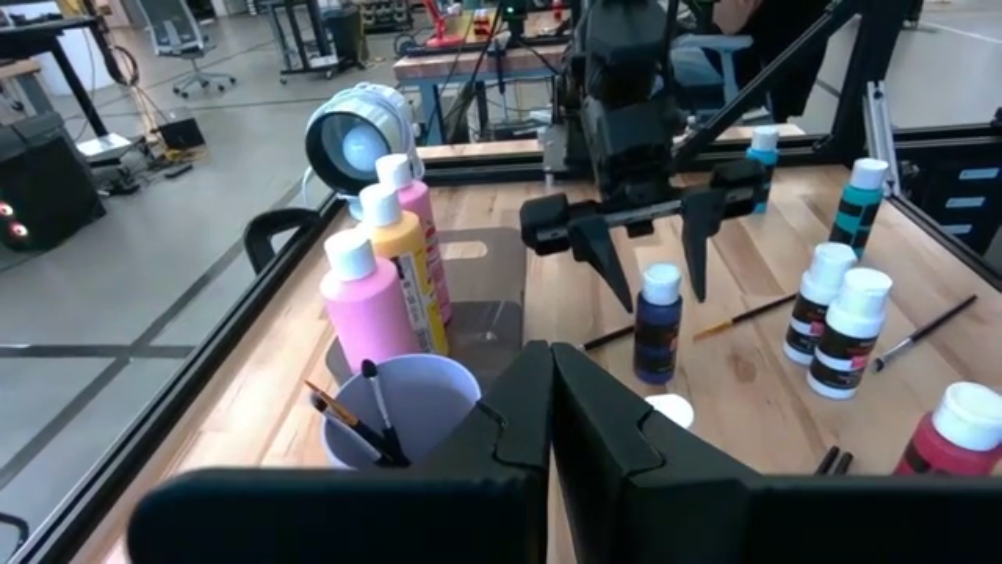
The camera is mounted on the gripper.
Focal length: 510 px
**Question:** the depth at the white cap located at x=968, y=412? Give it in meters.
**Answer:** I'd estimate 0.247 m.

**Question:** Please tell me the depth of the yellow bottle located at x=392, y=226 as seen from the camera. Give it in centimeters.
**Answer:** Approximately 37.6 cm.

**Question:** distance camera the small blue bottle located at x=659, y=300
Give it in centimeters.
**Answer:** Around 36.9 cm.

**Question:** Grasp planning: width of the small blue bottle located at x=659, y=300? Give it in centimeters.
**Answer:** 3.2 cm or so.

